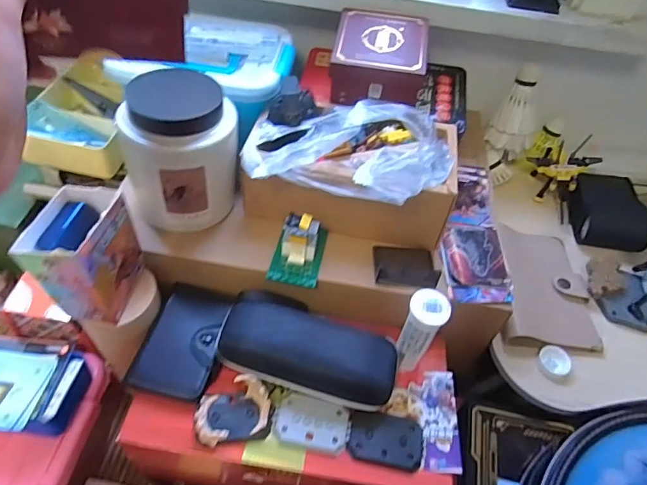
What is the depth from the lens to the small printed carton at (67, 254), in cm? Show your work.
Edges: (77, 185), (77, 320)
Actual size across the view: about 11.9 cm
Size in the image = 320 - 185 = 135 px
Focal length: about 460 px
Depth = focal length * actual size / size in the image = 460 * 11.9 / 135 = 40.5 cm
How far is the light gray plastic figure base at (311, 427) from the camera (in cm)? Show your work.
Edges: (274, 412), (349, 432)
Actual size across the view: about 6.9 cm
Size in the image = sqrt((349 - 274)^2 + (432 - 412)^2) = 78 px
Depth = focal length * actual size / size in the image = 460 * 6.9 / 78 = 40.7 cm
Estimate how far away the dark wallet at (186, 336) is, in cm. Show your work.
Edges: (194, 286), (165, 396)
Actual size across the view: about 11.1 cm
Size in the image = sqrt((194 - 165)^2 + (396 - 286)^2) = 114 px
Depth = focal length * actual size / size in the image = 460 * 11.1 / 114 = 44.8 cm
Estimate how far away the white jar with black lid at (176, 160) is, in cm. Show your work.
Edges: (176, 67), (176, 232)
Actual size across the view: about 16.3 cm
Size in the image = 232 - 67 = 165 px
Depth = focal length * actual size / size in the image = 460 * 16.3 / 165 = 45.4 cm
